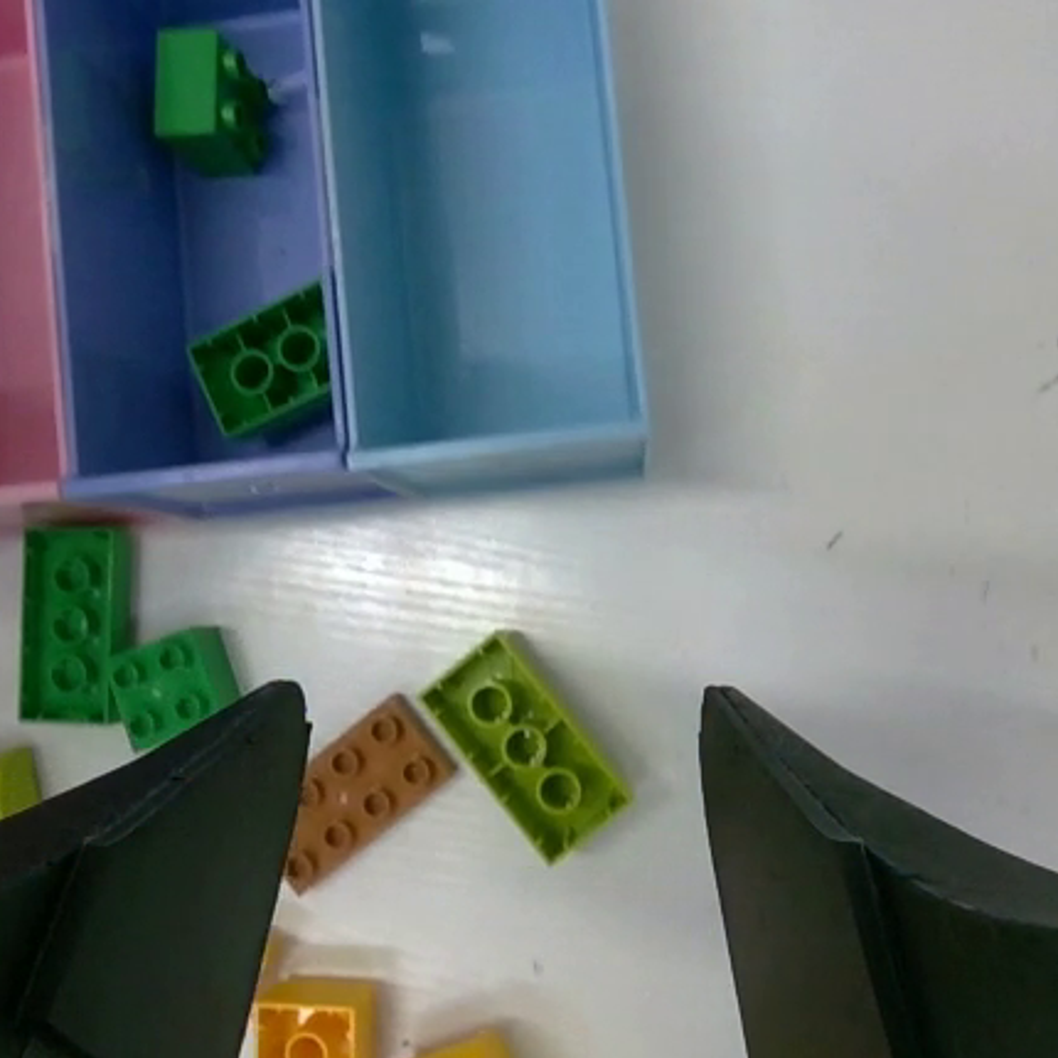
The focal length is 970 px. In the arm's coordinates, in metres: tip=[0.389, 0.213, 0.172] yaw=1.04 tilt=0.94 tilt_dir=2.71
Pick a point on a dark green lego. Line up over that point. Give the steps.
Dark green lego: at (210, 99)
Going straight down, the gripper lands at: (590, 674)
Offset right in the picture ≈ -0.107 m
Offset up in the picture ≈ 0.169 m
Picture right, in the arm's axes = (cos(yaw), sin(yaw)) = (cos(1.04), sin(1.04)) = (0.506, 0.862)
Picture up, in the arm's axes = (-sin(yaw), cos(yaw)) = (-0.862, 0.506)
Move = offset right * picture right + offset up * picture up = -0.107 * (0.506, 0.862) + 0.169 * (-0.862, 0.506) = (-0.200, -0.007) m
New position = tip + move = (0.389, 0.213) + (-0.200, -0.007) = (0.189, 0.206) m
Length of the move = sqrt((-0.200)^2 + (-0.007)^2) = 0.200 m
Lined up to begin with (within 0.02 m)? 0.200 >= 0.02, so no
